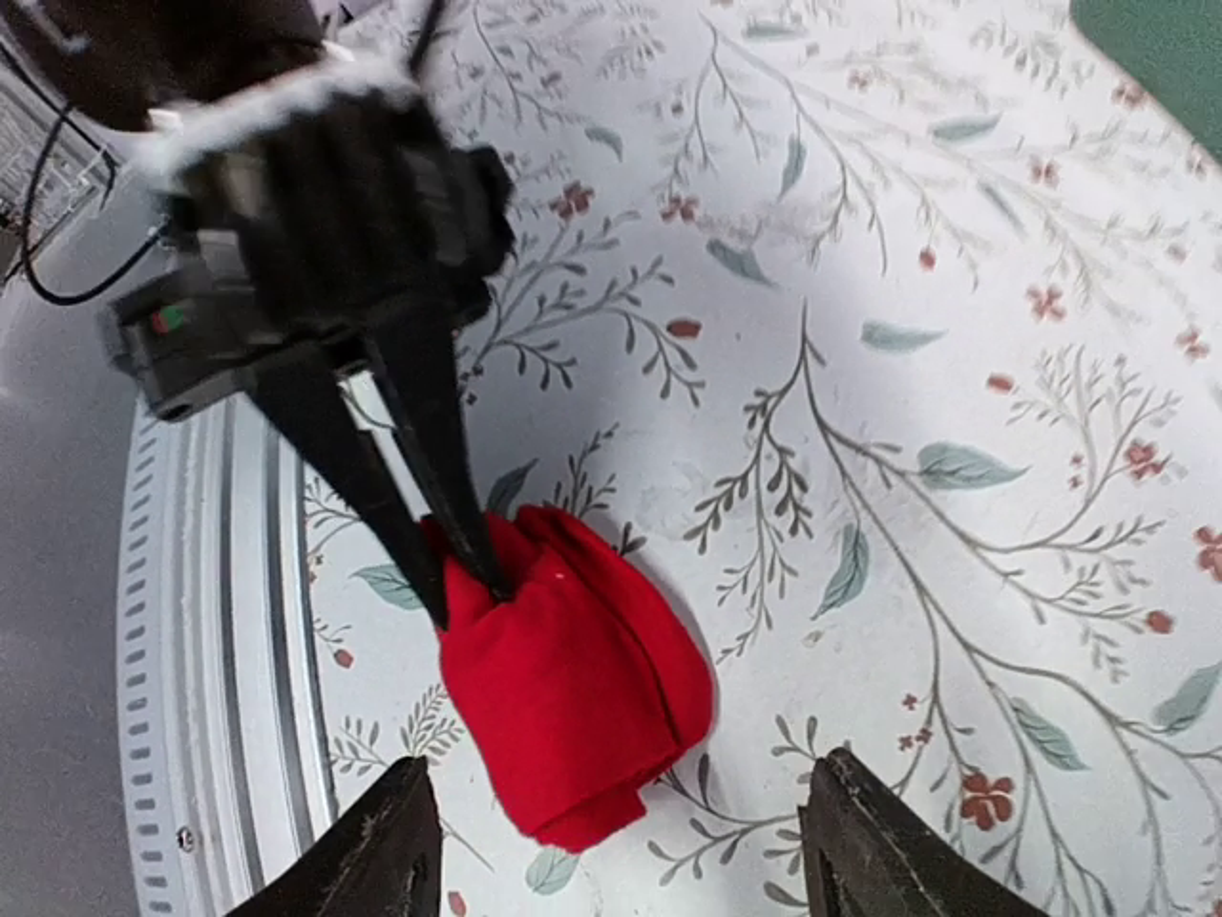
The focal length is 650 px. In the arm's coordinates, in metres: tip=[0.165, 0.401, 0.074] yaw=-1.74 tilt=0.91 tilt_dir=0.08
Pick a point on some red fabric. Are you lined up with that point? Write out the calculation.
Red fabric: at (579, 682)
Going straight down, the gripper lands at: (703, 764)
Error right in the image ≈ -0.021 m
Error up in the image ≈ 0.021 m
Image right, in the arm's axes = (cos(yaw), sin(yaw)) = (cos(-1.74), sin(-1.74)) = (-0.168, -0.986)
Image up, in the arm's axes = (-sin(yaw), cos(yaw)) = (0.986, -0.168)
Move = error right * image right + error up * image up = -0.021 * (-0.168, -0.986) + 0.021 * (0.986, -0.168) = (0.024, 0.017) m
Target = tip + move = (0.165, 0.401) + (0.024, 0.017) = (0.189, 0.418) m
Length of the move = sqrt(0.024^2 + 0.017^2) = 0.029 m
Lined up (within 0.02 m)? 0.029 >= 0.02, so no
